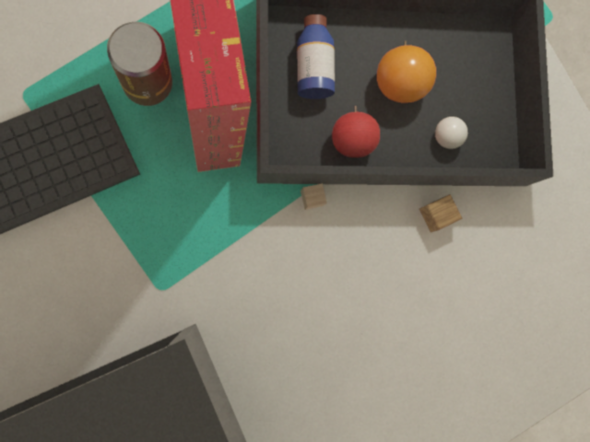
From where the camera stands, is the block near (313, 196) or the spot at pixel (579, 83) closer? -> block near (313, 196)
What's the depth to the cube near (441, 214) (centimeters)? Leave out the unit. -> 83
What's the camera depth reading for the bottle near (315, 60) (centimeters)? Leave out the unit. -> 82
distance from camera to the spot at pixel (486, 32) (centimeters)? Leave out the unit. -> 90
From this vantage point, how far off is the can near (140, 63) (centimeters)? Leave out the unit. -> 72
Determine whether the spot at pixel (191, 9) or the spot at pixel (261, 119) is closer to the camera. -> spot at pixel (191, 9)
